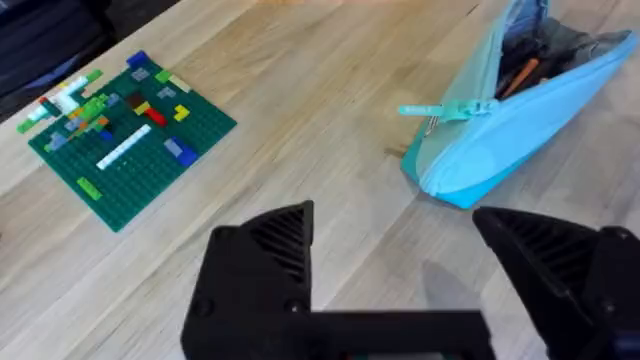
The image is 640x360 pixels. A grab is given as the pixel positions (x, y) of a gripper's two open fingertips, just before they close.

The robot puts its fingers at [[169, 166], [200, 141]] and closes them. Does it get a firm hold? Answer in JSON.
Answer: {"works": true}

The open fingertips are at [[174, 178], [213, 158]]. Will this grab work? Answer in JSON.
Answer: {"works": false, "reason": "slips"}

